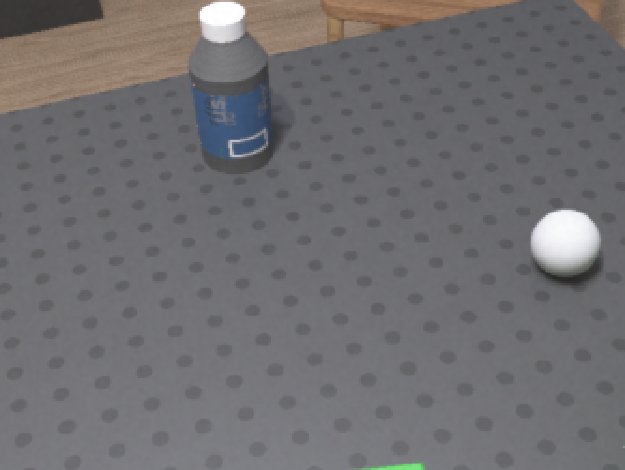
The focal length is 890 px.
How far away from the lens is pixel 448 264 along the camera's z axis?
0.598 m

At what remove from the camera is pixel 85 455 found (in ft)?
1.632

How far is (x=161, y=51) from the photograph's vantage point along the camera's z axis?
2.240m

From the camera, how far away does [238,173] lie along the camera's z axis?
673 millimetres

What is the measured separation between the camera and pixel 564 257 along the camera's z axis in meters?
0.560

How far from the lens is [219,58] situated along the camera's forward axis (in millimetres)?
615

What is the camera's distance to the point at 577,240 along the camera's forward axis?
55.7 cm

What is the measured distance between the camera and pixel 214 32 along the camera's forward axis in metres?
0.608

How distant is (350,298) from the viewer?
57.9 centimetres
